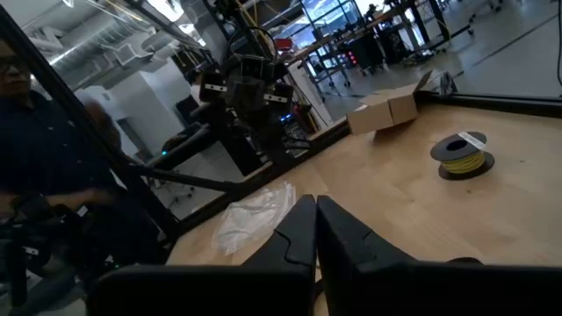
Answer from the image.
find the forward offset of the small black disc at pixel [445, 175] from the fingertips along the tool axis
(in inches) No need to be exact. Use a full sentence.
The gripper's remaining advance to be level with the small black disc at pixel [445, 175] is 10 inches.

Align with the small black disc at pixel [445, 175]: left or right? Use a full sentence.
With the gripper as reference, the small black disc at pixel [445, 175] sits to the right.

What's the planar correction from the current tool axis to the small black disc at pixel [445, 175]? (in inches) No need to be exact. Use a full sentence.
The sideways and vertical offset from the gripper's axis to the small black disc at pixel [445, 175] is 8 inches to the right and 4 inches down.

